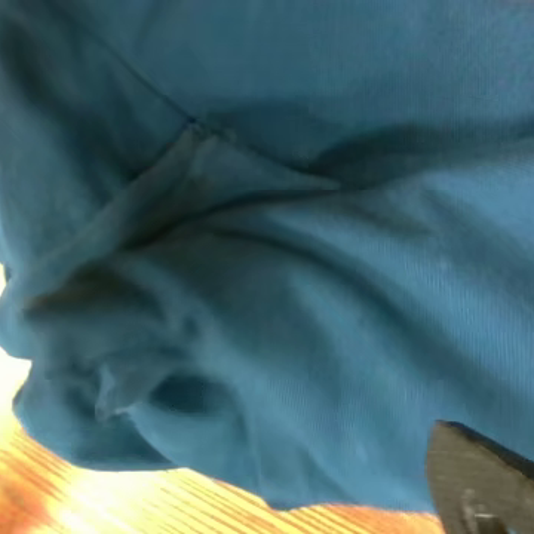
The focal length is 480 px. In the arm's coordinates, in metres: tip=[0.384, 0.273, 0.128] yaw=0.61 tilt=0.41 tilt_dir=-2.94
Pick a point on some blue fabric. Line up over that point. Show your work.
Blue fabric: pixel (324, 208)
Going straight down, the gripper lands at: (322, 268)
Error right in the image ≈ -0.002 m
Error up in the image ≈ 0.027 m
Image right, in the arm's axes = (cos(yaw), sin(yaw)) = (cos(0.61), sin(0.61)) = (0.820, 0.573)
Image up, in the arm's axes = (-sin(yaw), cos(yaw)) = (-0.573, 0.820)
Move = error right × image right + error up × image up = -0.002 × (0.820, 0.573) + 0.027 × (-0.573, 0.820) = (-0.017, 0.021) m
Goal = tip + move = (0.384, 0.273) + (-0.017, 0.021) = (0.367, 0.294) m
Distance to move = √((-0.017)² + 0.021²) = 0.027 m
Lined up before moving (within 0.02 m)? 0.027 ≥ 0.02, so no
